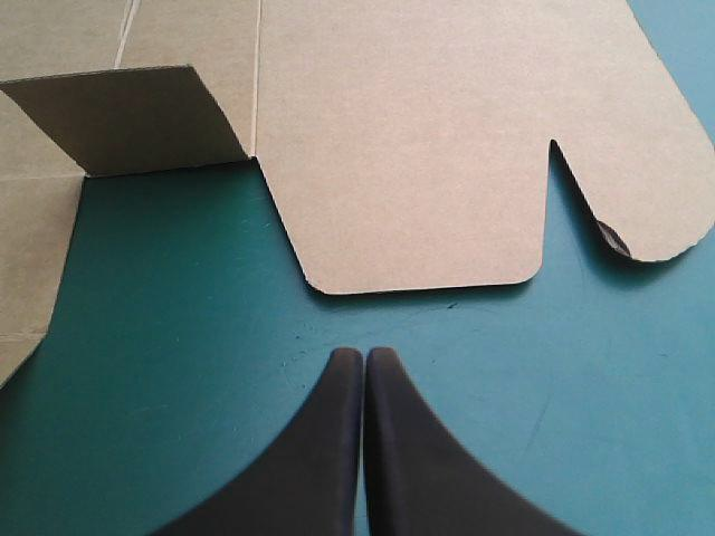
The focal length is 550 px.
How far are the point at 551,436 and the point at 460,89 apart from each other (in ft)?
0.739

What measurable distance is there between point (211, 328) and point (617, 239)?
22.2cm

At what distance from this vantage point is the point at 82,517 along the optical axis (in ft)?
0.749

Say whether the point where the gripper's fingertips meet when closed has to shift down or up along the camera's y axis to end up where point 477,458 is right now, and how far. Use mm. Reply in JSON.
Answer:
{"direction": "down", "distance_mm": 62}

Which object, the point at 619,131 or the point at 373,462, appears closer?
the point at 373,462

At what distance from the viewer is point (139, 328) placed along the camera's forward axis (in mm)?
273

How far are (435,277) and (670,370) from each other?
11.9 cm

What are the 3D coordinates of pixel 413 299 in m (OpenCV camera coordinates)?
(0.030, 0.030, 0.285)

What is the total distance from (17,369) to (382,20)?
0.321m

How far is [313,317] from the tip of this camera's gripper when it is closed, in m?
0.157

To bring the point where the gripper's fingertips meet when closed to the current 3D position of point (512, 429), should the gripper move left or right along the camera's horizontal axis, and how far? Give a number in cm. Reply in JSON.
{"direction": "right", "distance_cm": 6.9}

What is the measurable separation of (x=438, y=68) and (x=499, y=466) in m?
0.258

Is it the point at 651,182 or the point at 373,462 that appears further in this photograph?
the point at 651,182

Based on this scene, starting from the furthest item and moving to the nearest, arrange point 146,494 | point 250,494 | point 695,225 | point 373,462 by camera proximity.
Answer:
point 695,225 → point 146,494 → point 373,462 → point 250,494

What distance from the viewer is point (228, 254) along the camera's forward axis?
0.976ft

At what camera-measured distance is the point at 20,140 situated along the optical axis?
33.8 cm

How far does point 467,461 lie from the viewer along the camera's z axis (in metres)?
0.077

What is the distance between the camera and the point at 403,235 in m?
0.305

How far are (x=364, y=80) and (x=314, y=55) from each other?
0.141 ft

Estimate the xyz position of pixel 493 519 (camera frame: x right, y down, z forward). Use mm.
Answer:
(15, 31, 62)

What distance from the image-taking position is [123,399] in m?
0.255

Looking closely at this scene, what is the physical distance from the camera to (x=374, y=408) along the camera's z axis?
94 mm

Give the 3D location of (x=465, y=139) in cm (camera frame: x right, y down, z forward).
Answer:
(6.8, -6.5, 34.6)

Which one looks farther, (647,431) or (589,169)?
(589,169)

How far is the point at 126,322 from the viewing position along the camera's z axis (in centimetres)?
27.5

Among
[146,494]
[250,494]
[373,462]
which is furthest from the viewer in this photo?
[146,494]

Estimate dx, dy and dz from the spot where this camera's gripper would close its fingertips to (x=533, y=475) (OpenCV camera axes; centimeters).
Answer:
(7.5, 6.8, 11.7)
